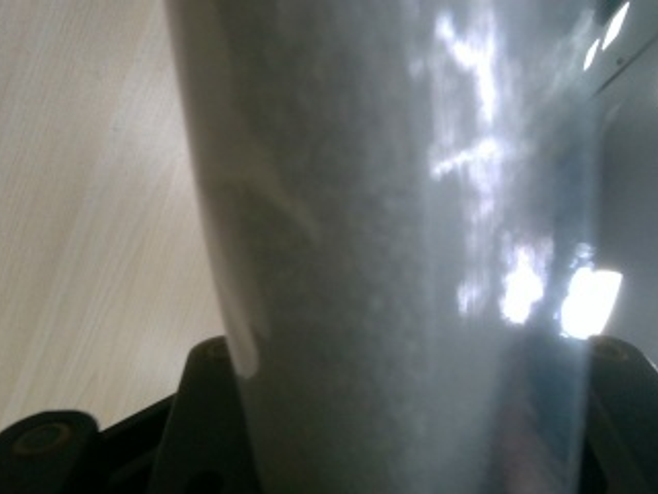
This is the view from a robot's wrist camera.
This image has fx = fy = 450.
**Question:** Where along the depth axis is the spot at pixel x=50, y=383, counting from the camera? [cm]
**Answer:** 26.6 centimetres

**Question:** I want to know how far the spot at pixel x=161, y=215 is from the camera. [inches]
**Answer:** 12.3 inches

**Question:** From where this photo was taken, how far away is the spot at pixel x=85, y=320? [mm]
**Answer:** 273 millimetres

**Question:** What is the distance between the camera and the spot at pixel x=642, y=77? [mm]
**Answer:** 3059 millimetres

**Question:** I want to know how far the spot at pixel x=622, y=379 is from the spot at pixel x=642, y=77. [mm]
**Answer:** 3904 millimetres

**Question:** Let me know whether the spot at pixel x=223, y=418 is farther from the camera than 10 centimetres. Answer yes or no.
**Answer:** No

